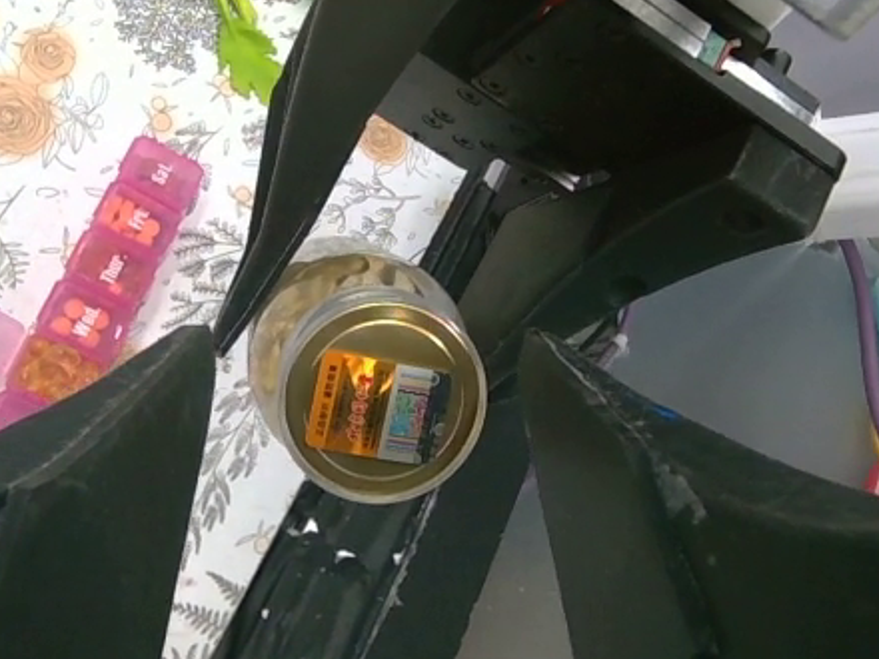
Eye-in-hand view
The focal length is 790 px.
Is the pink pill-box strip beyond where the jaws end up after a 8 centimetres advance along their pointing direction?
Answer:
Yes.
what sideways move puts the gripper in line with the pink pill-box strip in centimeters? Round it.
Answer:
14 centimetres to the left.
